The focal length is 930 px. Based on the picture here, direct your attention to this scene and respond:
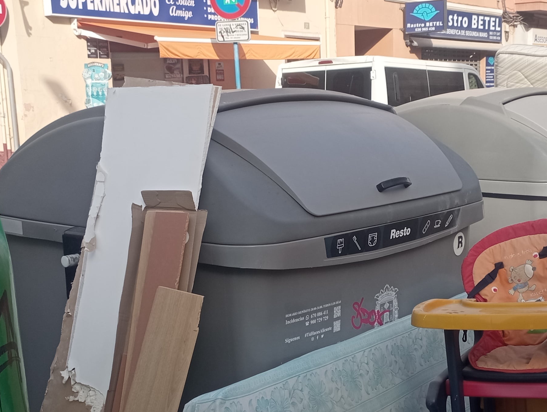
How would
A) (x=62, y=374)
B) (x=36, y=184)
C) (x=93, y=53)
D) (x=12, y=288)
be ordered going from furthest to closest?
(x=93, y=53), (x=36, y=184), (x=62, y=374), (x=12, y=288)

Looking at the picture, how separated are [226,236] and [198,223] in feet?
0.46

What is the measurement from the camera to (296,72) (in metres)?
11.4

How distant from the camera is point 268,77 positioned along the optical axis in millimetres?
18034

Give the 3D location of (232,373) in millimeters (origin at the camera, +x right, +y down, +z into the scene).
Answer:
(-132, 547, 3024)

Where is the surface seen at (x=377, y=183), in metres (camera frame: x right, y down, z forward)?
(0.38, -0.08, 3.43)

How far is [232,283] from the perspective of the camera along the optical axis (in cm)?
302

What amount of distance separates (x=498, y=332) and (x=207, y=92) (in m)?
1.28

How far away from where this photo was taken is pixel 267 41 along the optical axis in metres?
16.4

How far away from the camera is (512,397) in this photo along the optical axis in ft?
9.53

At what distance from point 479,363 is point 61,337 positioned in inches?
55.2

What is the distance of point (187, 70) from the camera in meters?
16.7

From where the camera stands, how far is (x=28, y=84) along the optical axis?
13.7 m

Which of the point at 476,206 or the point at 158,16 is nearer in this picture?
the point at 476,206

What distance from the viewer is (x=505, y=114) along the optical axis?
5318 millimetres

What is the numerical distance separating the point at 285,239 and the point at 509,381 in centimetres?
86

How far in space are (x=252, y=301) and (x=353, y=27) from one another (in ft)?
57.0

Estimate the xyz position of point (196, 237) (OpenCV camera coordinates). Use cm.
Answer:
(-23, 10, 288)

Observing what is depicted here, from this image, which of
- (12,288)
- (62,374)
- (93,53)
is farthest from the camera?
(93,53)

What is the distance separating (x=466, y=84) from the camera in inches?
468

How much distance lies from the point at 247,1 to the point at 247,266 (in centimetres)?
837

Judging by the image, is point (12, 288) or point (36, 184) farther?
point (36, 184)

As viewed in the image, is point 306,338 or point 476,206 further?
point 476,206
